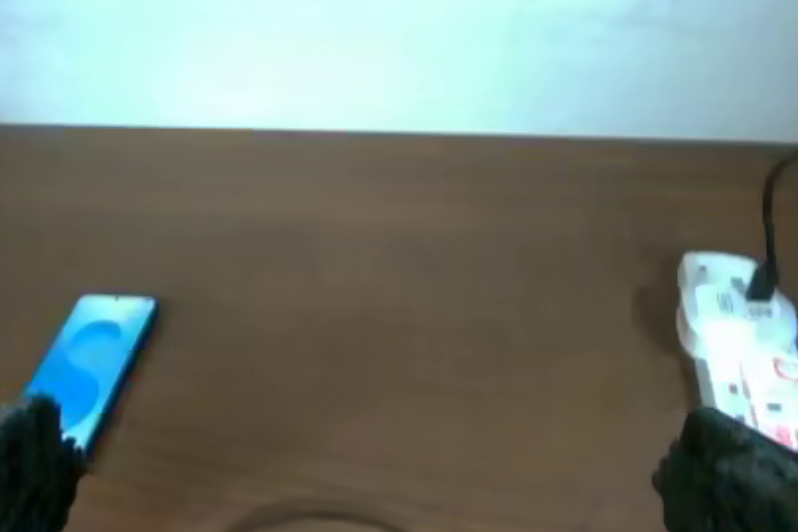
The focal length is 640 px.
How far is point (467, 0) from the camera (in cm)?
60.0
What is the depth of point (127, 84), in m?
0.726
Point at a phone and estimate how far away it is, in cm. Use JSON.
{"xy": [99, 339], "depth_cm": 51.2}
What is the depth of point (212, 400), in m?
0.471
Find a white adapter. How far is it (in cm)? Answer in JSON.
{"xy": [737, 331], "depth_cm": 42.4}
